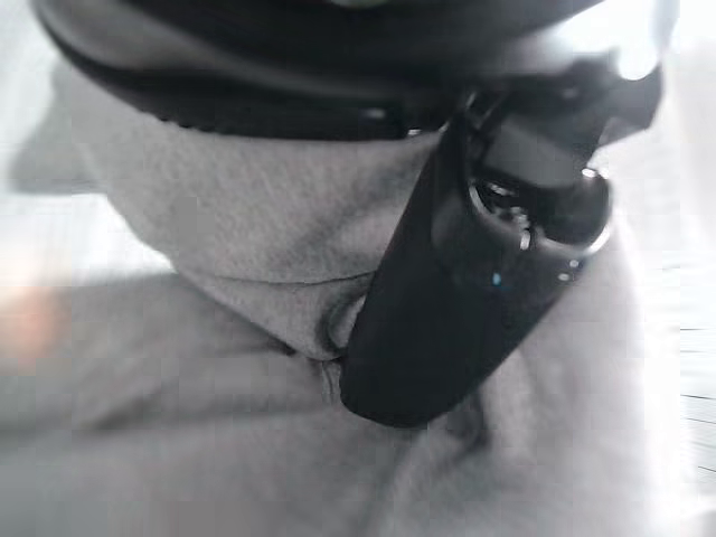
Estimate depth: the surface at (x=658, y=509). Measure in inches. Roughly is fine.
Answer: 3
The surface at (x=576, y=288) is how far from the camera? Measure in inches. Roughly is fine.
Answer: 3
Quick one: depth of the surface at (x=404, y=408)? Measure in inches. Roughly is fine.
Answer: 3
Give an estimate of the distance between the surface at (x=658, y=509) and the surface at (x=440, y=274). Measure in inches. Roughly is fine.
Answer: 3
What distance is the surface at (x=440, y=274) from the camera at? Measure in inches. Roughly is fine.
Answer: 2
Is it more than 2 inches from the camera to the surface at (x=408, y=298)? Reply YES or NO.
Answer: YES
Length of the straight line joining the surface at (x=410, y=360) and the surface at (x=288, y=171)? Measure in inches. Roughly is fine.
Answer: 2
